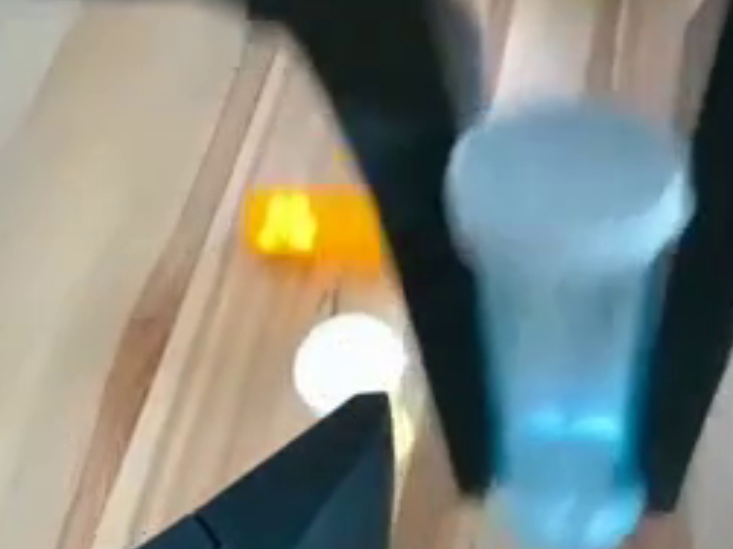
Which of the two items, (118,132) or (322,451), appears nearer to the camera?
(322,451)

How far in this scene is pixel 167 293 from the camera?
0.331m

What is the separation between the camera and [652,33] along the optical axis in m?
0.355

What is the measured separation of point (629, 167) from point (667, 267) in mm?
19

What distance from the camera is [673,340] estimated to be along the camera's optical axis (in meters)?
0.119

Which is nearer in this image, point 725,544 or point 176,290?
point 725,544

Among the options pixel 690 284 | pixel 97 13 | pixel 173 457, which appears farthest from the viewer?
pixel 97 13

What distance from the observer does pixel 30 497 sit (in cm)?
30.4

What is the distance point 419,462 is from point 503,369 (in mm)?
176

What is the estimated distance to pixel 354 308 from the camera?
318mm

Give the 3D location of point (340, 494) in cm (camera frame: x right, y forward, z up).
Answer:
(-0.2, 8.0, -1.8)

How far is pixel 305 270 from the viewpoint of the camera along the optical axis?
328mm

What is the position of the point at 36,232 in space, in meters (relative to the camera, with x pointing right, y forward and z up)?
(-0.115, 0.352, 0.015)

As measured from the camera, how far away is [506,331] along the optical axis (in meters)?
0.114

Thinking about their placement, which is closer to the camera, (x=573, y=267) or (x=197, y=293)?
(x=573, y=267)

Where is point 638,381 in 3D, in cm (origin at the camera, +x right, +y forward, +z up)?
(3.5, 12.0, -1.4)

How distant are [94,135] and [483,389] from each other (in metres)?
0.278

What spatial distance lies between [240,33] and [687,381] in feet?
0.980

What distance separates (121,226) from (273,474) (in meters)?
0.277

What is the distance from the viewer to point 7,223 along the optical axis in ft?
1.164

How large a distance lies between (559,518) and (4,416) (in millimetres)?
238

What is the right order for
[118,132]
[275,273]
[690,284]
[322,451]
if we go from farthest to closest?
[118,132] > [275,273] > [690,284] > [322,451]

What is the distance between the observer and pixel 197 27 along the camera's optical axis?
38.7cm
